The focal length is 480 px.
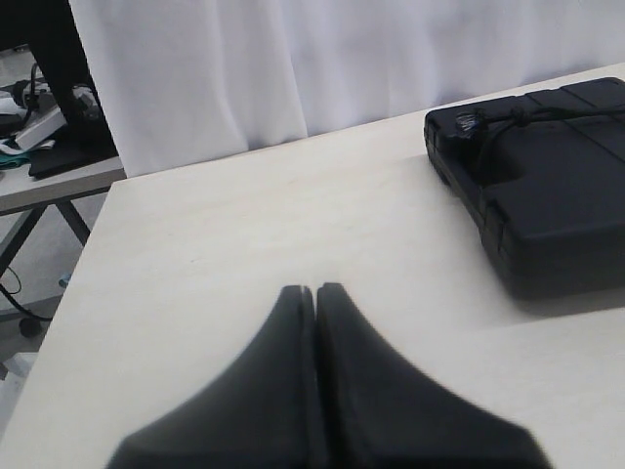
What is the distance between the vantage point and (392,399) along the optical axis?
2.61 inches

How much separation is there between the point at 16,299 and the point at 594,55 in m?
1.773

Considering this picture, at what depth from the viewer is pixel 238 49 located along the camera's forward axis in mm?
623

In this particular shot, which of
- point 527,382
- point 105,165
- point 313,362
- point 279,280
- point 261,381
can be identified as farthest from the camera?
point 105,165

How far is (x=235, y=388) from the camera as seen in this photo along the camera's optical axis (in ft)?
0.232

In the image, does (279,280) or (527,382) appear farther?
(279,280)

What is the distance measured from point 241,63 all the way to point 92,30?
0.181 meters

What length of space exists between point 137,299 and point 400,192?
0.947ft

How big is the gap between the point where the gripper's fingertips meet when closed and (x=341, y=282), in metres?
0.302

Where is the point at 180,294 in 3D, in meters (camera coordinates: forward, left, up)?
(0.449, 0.122, -0.076)

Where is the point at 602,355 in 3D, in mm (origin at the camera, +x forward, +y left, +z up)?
(312, -187, -91)

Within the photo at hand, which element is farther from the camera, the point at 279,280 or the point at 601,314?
the point at 279,280

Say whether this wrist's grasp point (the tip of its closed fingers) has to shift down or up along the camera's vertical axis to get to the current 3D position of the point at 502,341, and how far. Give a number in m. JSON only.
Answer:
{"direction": "down", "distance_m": 0.057}

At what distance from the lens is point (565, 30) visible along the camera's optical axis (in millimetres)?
683

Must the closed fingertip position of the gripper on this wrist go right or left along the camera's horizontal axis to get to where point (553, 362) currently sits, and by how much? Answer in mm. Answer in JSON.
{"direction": "right", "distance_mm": 156}

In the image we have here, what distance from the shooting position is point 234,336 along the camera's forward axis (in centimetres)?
39.0

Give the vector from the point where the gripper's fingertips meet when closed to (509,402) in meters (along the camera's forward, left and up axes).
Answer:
(0.179, -0.121, -0.085)

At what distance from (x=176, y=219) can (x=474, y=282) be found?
0.347 meters

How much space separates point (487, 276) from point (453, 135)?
0.158 m

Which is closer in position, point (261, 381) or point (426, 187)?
point (261, 381)

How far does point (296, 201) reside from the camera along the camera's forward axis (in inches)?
21.72

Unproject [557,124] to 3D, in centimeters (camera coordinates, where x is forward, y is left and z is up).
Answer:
(45.4, -23.1, 8.3)

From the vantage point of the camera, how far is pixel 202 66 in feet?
2.044

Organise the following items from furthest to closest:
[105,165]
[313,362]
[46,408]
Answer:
[105,165] > [46,408] > [313,362]

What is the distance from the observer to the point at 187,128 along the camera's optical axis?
667mm

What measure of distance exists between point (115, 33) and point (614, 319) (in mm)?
591

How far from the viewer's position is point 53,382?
0.385 metres
